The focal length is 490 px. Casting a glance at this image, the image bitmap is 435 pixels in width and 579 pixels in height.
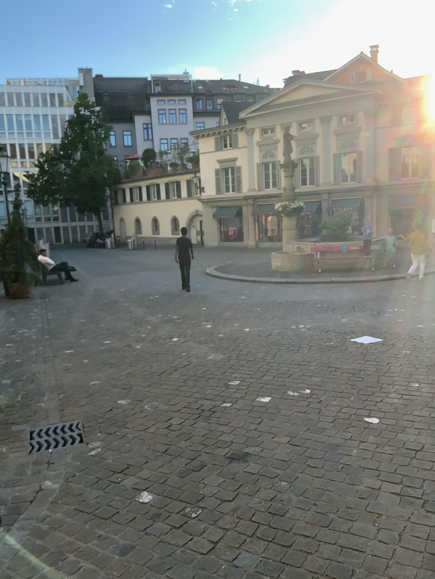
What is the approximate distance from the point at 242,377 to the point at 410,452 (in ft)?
6.09

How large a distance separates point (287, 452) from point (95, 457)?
1.19m

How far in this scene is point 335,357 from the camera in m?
4.93

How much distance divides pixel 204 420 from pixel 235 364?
147cm

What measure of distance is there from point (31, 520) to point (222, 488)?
94 cm

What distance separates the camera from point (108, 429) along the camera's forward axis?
3451 mm

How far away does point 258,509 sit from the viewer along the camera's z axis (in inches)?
92.6

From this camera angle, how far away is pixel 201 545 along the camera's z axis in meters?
2.10

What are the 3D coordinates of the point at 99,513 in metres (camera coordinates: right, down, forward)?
(-0.57, 1.13, 2.38)

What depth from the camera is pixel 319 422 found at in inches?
132

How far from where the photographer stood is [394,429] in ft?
10.5

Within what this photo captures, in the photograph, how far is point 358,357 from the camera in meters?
4.88

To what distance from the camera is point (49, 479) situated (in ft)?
9.05

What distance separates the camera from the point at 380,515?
2.26 m

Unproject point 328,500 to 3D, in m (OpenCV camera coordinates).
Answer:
(0.55, 1.07, 2.40)

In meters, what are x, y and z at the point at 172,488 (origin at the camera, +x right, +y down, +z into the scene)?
(-0.24, 1.09, 2.58)
